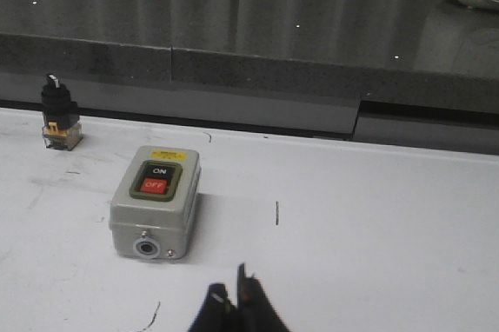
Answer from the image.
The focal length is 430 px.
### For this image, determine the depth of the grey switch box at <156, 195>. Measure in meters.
Somewhere near 0.316 meters.

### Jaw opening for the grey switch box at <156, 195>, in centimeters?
I'd put it at 6.7 centimeters.

